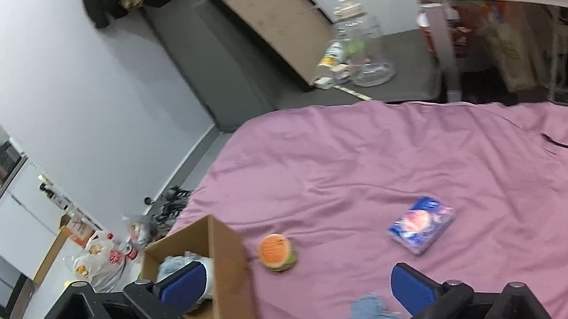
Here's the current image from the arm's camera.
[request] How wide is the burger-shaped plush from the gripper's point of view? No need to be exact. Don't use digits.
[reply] Two inches
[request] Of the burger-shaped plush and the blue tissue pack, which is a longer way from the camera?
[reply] The burger-shaped plush
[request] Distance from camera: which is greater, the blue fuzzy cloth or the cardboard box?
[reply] The cardboard box
